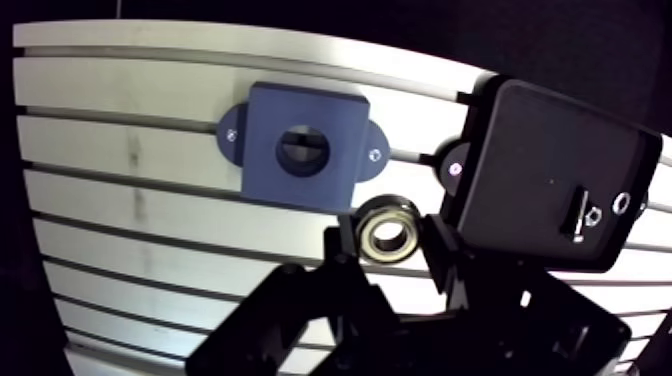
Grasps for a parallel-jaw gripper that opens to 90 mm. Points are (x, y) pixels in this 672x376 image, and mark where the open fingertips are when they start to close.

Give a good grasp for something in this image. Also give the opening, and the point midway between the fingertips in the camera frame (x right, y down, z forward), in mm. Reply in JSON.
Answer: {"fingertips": [[556, 246], [601, 192]], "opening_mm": 65, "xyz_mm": [230, 25, 286]}

